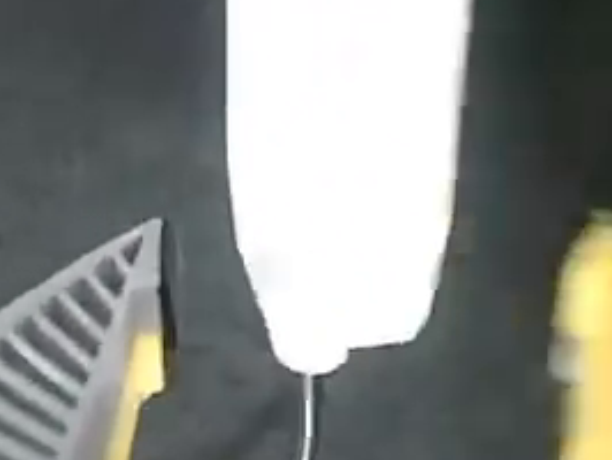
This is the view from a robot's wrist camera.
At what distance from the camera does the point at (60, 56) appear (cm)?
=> 13.7cm.
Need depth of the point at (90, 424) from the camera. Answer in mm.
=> 98mm.
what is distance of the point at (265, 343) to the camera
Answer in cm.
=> 15.4cm.
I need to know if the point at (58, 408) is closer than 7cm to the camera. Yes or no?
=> No.
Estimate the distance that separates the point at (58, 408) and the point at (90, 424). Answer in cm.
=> 0.3cm.
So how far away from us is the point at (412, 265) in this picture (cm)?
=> 12.5cm.
